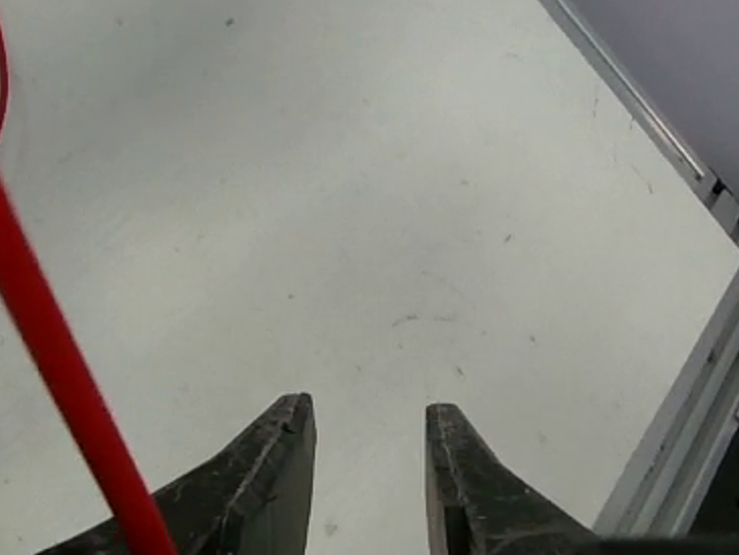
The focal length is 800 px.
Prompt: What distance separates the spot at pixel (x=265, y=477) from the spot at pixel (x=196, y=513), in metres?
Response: 0.018 m

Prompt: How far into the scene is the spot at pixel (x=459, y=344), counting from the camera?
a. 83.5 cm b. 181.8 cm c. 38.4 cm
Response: c. 38.4 cm

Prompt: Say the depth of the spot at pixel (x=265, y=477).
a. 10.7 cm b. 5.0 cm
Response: a. 10.7 cm

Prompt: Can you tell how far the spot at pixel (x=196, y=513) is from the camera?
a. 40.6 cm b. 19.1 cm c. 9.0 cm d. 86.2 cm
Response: c. 9.0 cm

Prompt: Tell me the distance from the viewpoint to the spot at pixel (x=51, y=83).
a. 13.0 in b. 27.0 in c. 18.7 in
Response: a. 13.0 in

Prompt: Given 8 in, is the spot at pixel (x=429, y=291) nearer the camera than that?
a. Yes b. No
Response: b. No

